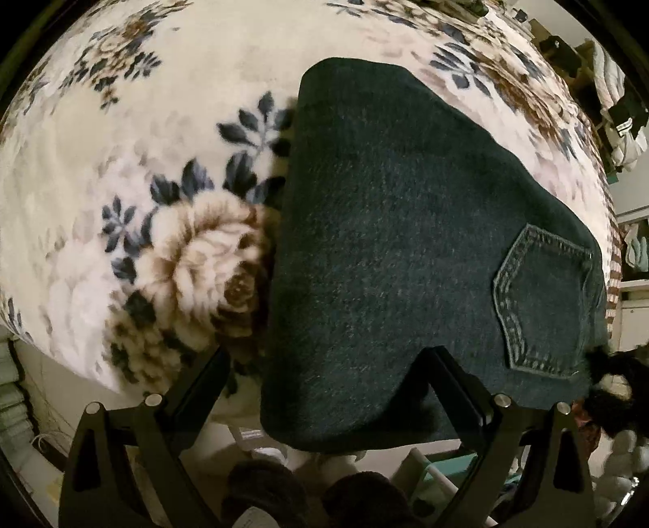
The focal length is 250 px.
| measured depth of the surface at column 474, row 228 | 0.129 m |
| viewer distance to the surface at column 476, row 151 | 0.127 m |
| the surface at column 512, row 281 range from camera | 0.135 m |
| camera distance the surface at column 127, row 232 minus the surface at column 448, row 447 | -0.446 m |
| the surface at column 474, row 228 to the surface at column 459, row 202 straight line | 0.019 m |
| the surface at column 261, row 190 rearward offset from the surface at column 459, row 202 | 0.041 m |
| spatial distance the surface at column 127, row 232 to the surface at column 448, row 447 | 0.918 m |
